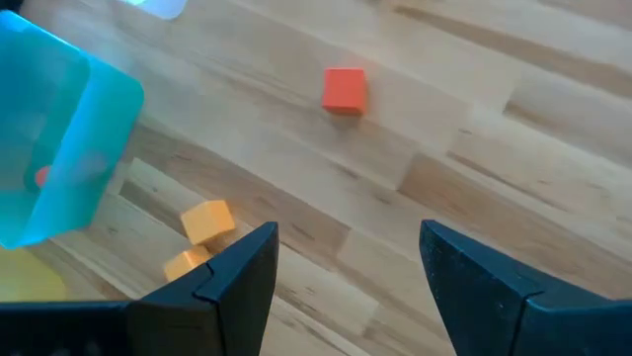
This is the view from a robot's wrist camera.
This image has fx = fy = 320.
How far apart, point to point, are the red block located at x=345, y=89 and the spot at x=321, y=192?
[A] 2.0 inches
[B] 1.1 inches
[C] 3.5 inches
[C]

How far apart, point to point, are the spot at x=303, y=227 and the spot at x=268, y=25?
[A] 3.5 inches
[B] 7.5 inches
[B]

How far apart, point to point, are the spot at x=26, y=123 and the spot at x=456, y=265?
[A] 3.8 inches
[B] 17.8 inches
[C] 8.2 inches
[B]

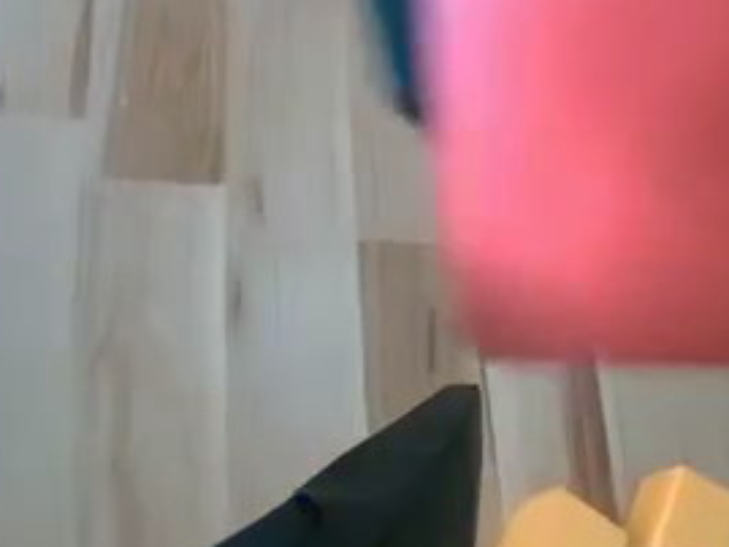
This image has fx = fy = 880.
How far apart, point to point, are the spot at x=166, y=261 and the spot at x=445, y=529?
[A] 5.7 inches
[B] 15.5 inches
[C] 9.4 inches
[D] 25.6 inches
[C]

How far apart, point to point, are the spot at x=172, y=534 and the spot at x=63, y=521?
[A] 1.1 inches
[B] 0.7 inches
[A]

How far apart, point to point, are the spot at x=33, y=115 and the spot at x=193, y=404?
[A] 1.1 inches
[B] 0.6 inches
[C] 2.2 inches
[D] 4.3 inches
[D]

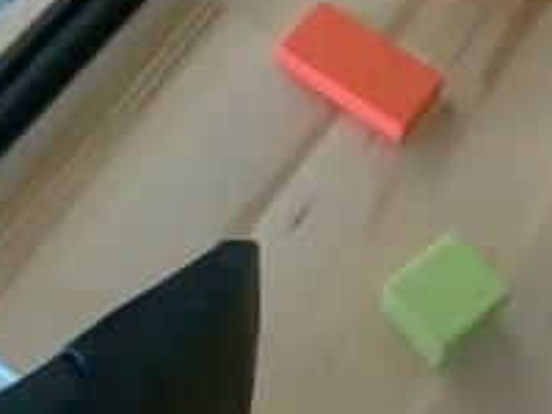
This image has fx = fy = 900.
How far apart, point to point, are the red bar located at x=360, y=67 and the small green cube located at x=442, y=293?
[A] 3.9 inches
[B] 1.9 inches
[A]

How far apart, point to point, are the spot at x=211, y=111 and the spot at x=434, y=133?
[A] 6.2 inches
[B] 3.5 inches
[C] 2.0 inches
[B]

How far apart, point to point, are the spot at x=131, y=390 and the spot at x=227, y=387?
[A] 0.8 inches
[B] 1.6 inches
[A]

